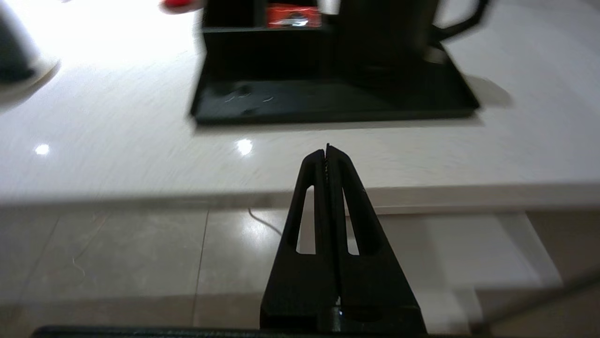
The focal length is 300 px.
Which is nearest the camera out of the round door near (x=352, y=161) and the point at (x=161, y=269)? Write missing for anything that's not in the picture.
missing
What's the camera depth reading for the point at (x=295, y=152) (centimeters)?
I'd say 33.6 cm.
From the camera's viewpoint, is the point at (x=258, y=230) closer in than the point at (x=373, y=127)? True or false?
False.
